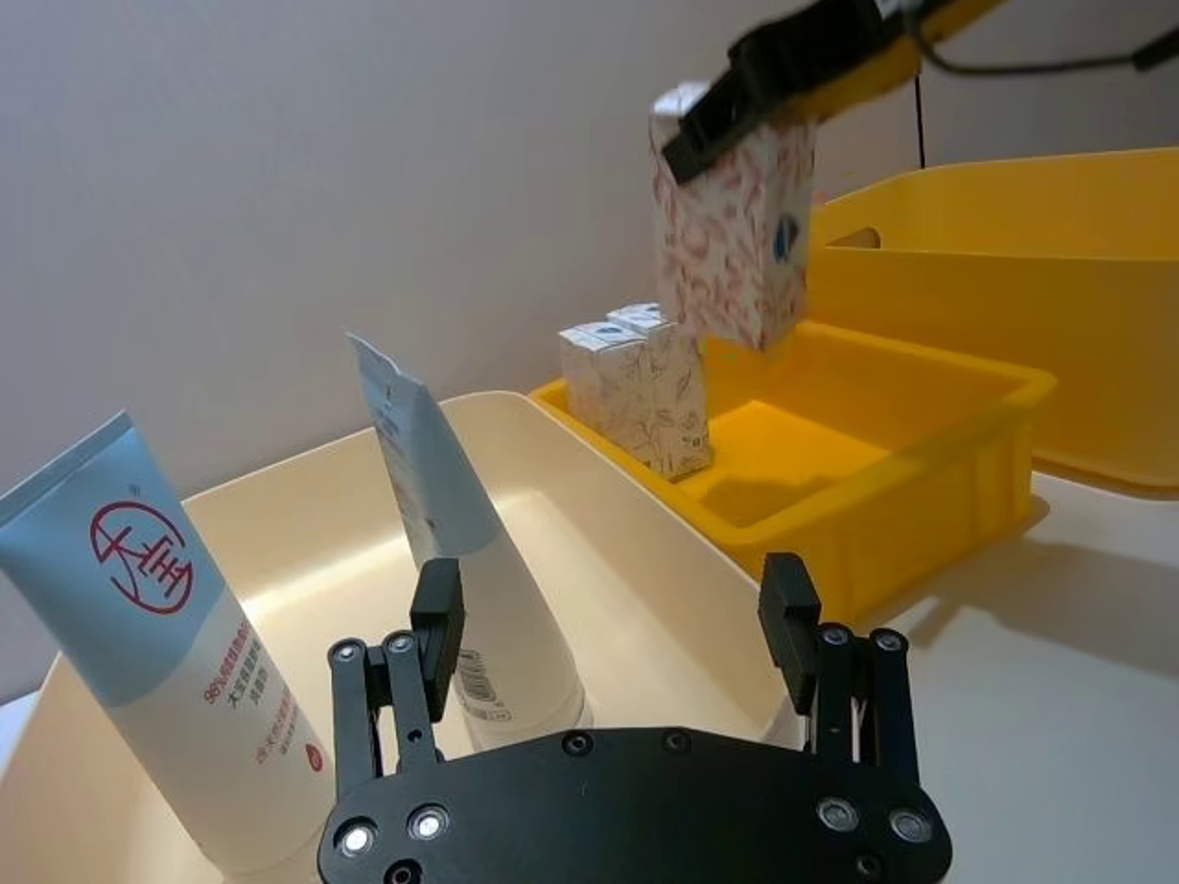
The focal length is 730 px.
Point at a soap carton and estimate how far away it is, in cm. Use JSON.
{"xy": [734, 225], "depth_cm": 26.3}
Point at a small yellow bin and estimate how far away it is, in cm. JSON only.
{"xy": [903, 468], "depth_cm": 28.7}
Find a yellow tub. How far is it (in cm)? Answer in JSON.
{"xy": [1028, 262], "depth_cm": 32.9}
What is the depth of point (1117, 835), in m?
0.21
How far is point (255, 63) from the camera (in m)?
0.39
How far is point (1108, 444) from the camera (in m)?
0.34
